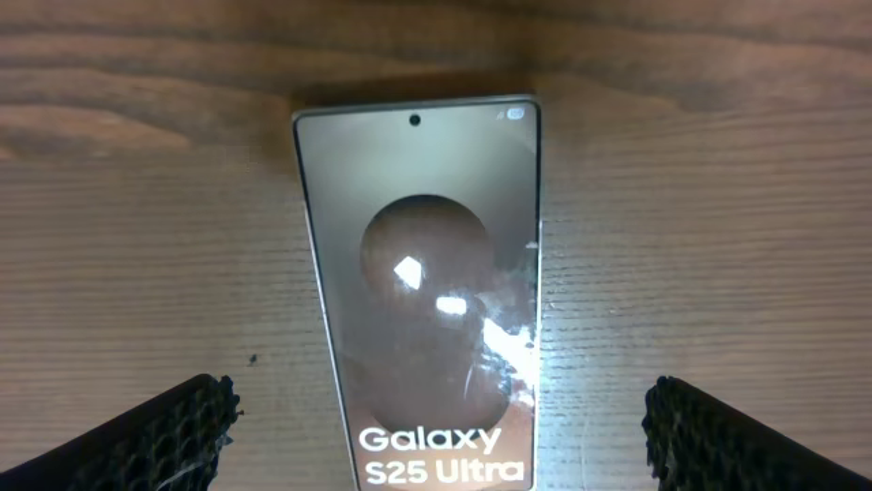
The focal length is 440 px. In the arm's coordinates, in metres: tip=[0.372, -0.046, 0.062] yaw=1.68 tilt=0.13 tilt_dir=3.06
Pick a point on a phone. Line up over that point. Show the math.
Phone: at (418, 169)
Spot straight below the gripper: (432, 281)
Error right in the picture ≈ -0.005 m
Error up in the picture ≈ 0.040 m
Picture right, in the arm's axes = (cos(yaw), sin(yaw)) = (cos(1.68), sin(1.68)) = (-0.109, 0.994)
Picture up, in the arm's axes = (-sin(yaw), cos(yaw)) = (-0.994, -0.109)
Move = error right × picture right + error up × picture up = -0.005 × (-0.109, 0.994) + 0.040 × (-0.994, -0.109) = (-0.039, -0.009) m
New position = tip + move = (0.372, -0.046) + (-0.039, -0.009) = (0.333, -0.055) m
Length of the move = √((-0.039)² + (-0.009)²) = 0.040 m
Lined up to begin with (within 0.02 m)? 0.040 ≥ 0.02, so no
